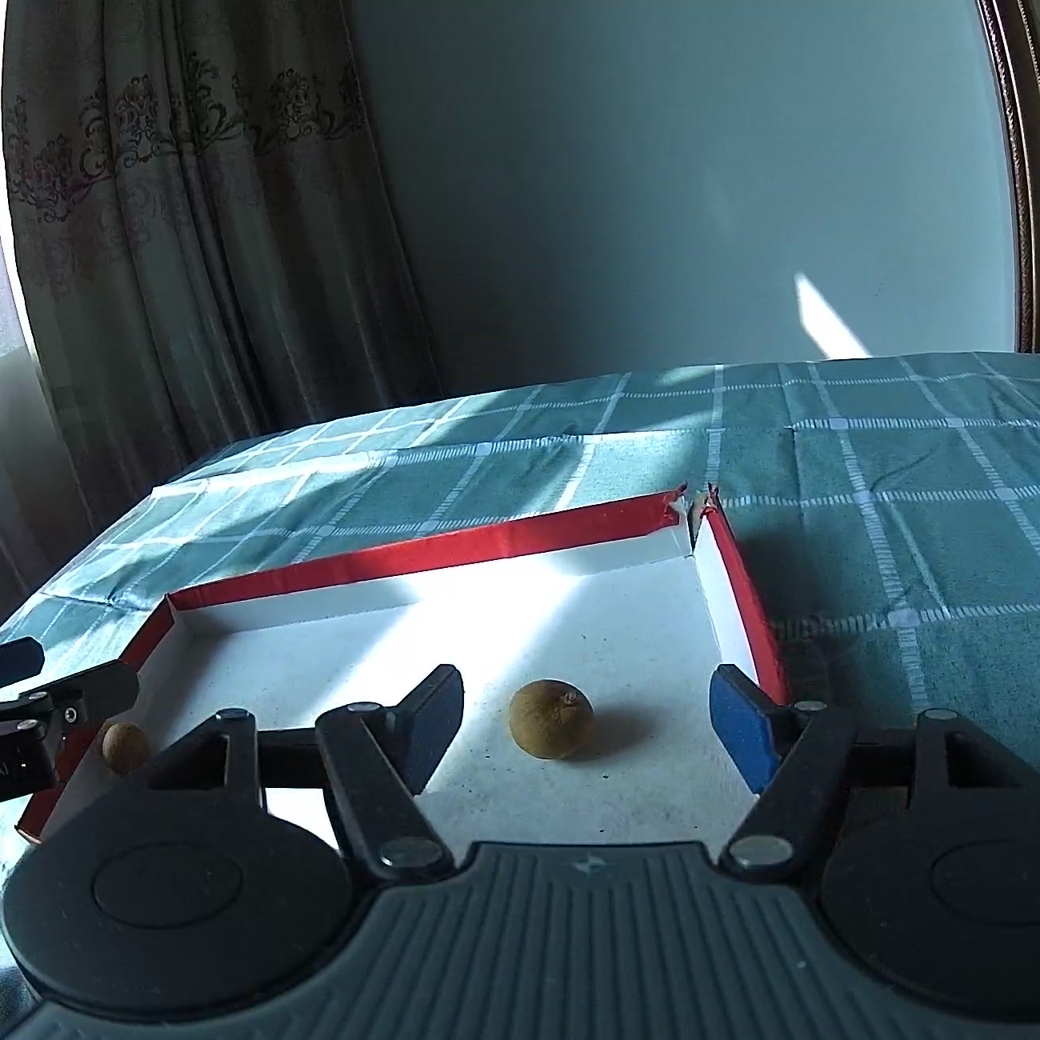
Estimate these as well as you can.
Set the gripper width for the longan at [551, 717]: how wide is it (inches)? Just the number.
1.2
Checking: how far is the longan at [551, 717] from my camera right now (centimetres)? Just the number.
19.8
